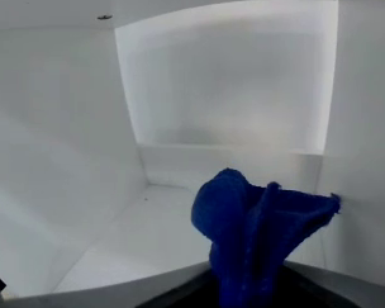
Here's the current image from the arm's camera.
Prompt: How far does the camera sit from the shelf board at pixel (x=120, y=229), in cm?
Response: 24 centimetres.

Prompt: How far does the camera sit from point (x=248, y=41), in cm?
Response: 20 centimetres.

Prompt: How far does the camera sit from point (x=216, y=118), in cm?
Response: 26 centimetres.

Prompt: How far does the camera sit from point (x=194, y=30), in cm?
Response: 23 centimetres.

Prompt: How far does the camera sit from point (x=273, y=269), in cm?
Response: 8 centimetres.

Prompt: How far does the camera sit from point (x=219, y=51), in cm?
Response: 22 centimetres.

